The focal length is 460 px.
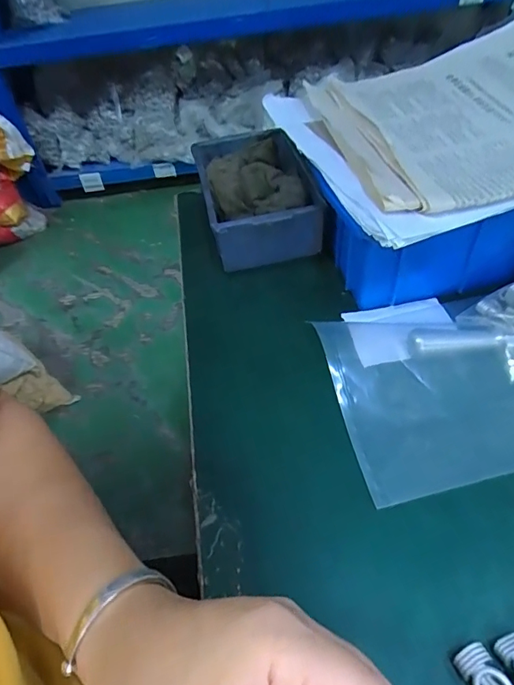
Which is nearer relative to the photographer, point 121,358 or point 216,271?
point 216,271

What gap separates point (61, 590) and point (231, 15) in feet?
6.962

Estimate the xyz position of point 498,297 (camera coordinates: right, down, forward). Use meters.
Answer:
(0.172, -0.032, 0.324)

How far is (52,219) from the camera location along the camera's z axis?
87.91 inches

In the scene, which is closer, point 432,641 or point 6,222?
point 432,641

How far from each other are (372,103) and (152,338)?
117.6 centimetres

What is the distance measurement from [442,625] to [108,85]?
256.6 cm

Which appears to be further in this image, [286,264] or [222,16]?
[222,16]

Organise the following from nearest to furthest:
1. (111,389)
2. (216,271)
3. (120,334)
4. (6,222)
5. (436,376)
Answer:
(436,376) < (216,271) < (111,389) < (120,334) < (6,222)

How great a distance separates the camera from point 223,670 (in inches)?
6.03

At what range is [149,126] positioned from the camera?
1.976 m

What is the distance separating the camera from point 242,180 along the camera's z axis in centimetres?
37.8

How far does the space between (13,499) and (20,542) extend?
0.022m

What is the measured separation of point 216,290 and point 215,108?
163.4cm

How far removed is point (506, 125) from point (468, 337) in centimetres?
15.5

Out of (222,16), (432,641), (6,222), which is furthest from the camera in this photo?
(6,222)

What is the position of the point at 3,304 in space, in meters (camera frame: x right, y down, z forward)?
(-0.953, -0.142, 1.716)

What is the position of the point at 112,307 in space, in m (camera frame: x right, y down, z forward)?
(-0.502, -0.122, 1.589)

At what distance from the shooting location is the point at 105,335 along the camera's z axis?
147.4 centimetres

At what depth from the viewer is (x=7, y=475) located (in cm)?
24.6

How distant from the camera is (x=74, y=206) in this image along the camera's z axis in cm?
232.3

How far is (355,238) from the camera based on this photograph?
314 millimetres

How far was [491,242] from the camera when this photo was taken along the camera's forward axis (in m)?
0.320
